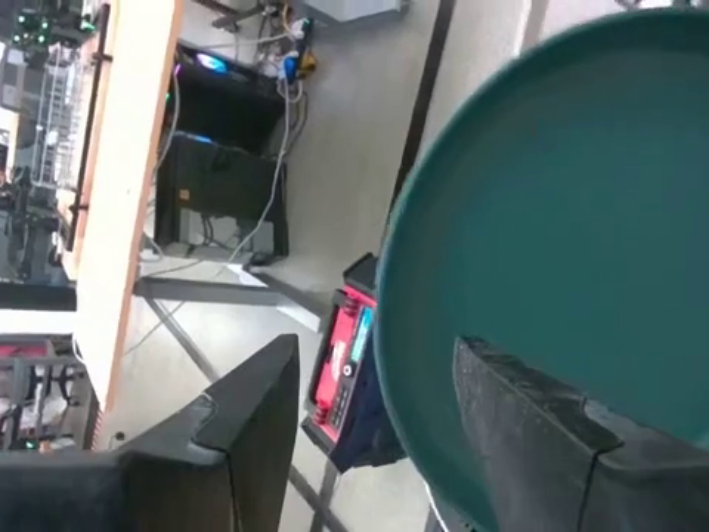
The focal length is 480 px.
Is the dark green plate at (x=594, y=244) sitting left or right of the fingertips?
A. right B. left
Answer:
A. right
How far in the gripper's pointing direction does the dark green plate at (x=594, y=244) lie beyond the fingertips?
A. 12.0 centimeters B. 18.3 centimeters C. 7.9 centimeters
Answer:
C. 7.9 centimeters
